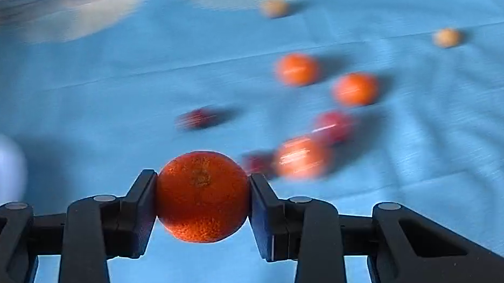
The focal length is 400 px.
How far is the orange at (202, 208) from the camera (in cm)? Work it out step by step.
True size: about 3.0 cm
Endpoints: (202, 151), (202, 242)
Apparent size = 242 - 151 = 91 px
Distance from the camera = focal length * true size / apparent size = 400 * 3.0 / 91 = 13.2 cm
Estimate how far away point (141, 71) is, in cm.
50.1
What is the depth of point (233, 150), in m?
0.379
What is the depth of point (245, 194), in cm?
12.7
